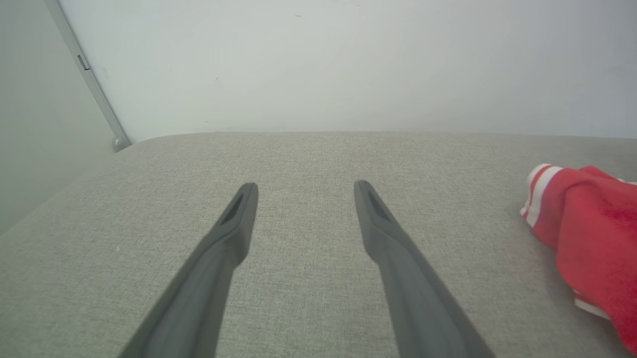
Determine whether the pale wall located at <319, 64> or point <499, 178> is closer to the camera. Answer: Point <499, 178> is nearer.
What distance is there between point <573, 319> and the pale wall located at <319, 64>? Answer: Around 53.6 cm.
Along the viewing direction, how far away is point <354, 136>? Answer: Roughly 38.5 cm.
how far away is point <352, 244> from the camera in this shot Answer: It's roughly 20.2 cm from the lens.
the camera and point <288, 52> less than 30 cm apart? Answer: No.
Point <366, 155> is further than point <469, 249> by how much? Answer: 13.4 cm farther.
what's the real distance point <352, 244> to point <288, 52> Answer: My estimate is 46.5 cm.
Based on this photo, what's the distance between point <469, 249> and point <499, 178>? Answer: approx 12.2 cm
